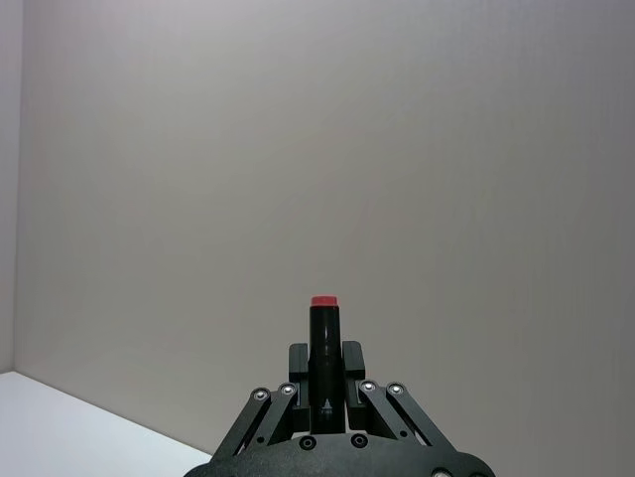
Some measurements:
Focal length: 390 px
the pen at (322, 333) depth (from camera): 6.1 inches.
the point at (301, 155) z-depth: 16.9 inches.
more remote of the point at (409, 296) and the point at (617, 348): The point at (409, 296).
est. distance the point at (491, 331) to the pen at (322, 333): 9.4 inches.
